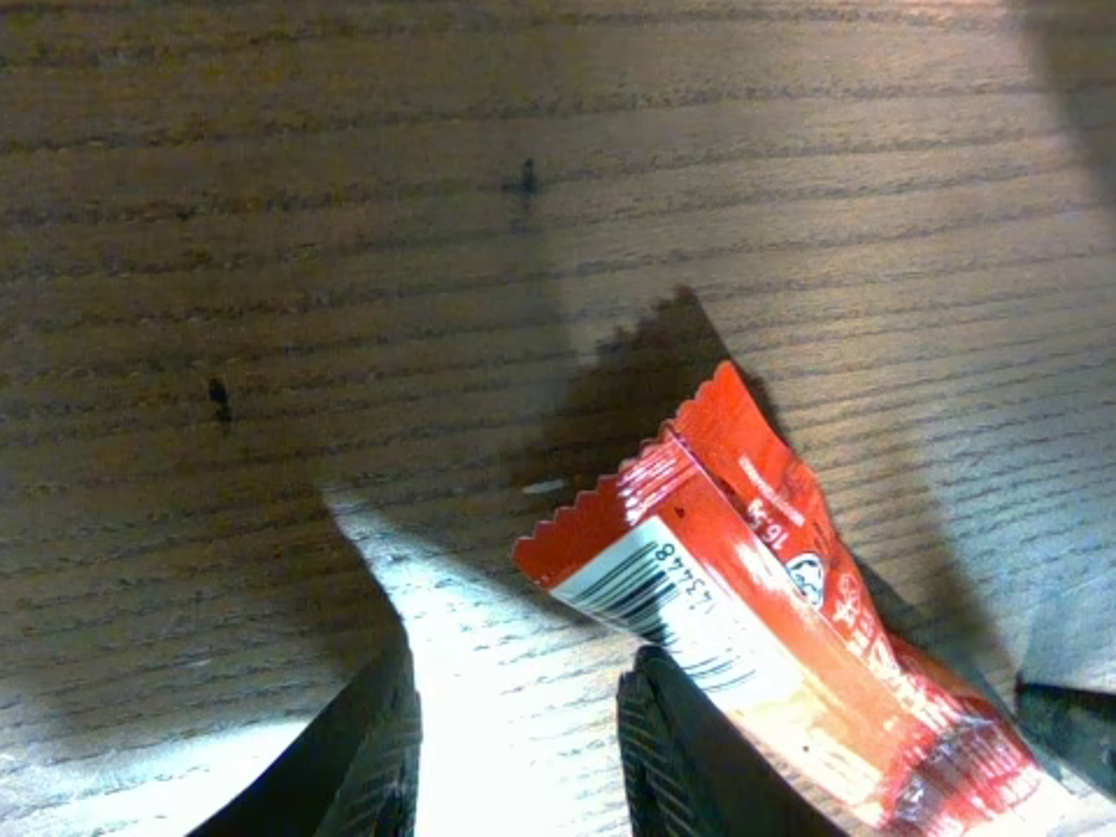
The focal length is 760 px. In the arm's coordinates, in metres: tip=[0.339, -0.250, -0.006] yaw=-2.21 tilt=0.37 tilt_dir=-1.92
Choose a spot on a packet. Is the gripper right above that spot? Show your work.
Packet: at (696, 554)
Going straight down, the gripper lands at: (493, 663)
Gap right in the image ≈ 0.019 m
Gap up in the image ≈ 0.021 m
Image right, in the arm's axes = (cos(yaw), sin(yaw)) = (cos(-2.21), sin(-2.21)) = (-0.597, -0.803)
Image up, in the arm's axes = (-sin(yaw), cos(yaw)) = (0.803, -0.597)
Move = gap right × image right + gap up × image up = 0.019 × (-0.597, -0.803) + 0.021 × (0.803, -0.597) = (0.006, -0.028) m
New position = tip + move = (0.339, -0.250) + (0.006, -0.028) = (0.345, -0.278) m
Length of the move = √(0.006² + (-0.028)²) = 0.029 m
Lined up (within 0.02 m)? 0.029 ≥ 0.02, so no
